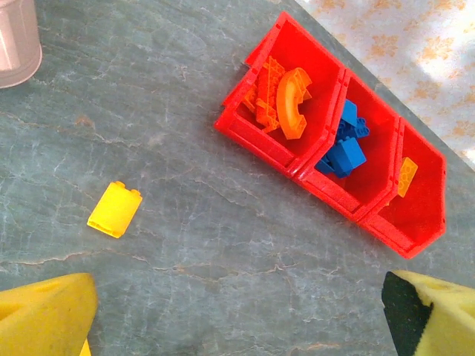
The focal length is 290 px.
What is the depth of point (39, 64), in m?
0.291
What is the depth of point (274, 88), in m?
0.385
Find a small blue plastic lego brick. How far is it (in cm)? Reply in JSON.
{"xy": [345, 156], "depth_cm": 39.6}
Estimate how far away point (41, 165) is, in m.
0.268
